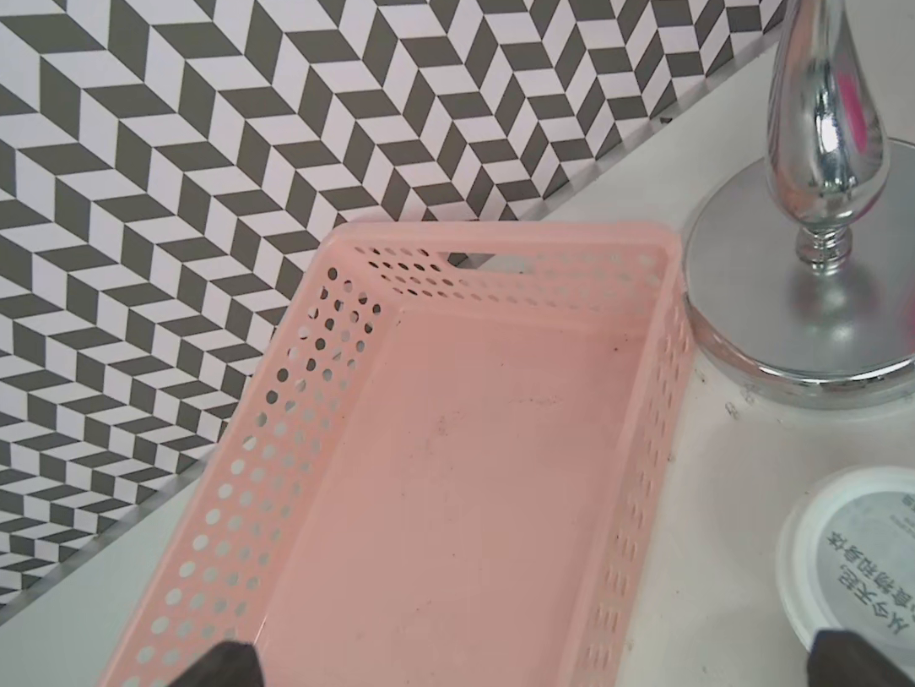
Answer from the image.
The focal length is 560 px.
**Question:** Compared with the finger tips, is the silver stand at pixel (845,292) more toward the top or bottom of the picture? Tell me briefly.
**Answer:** The silver stand at pixel (845,292) is closer to the top edge than the finger tips.

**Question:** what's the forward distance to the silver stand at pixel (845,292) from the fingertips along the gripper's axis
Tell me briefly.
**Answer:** About 195 mm along the axis.

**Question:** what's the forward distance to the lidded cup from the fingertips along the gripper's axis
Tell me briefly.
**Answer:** About 67 mm along the axis.

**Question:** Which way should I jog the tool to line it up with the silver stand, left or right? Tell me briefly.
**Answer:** Right, no doubt.

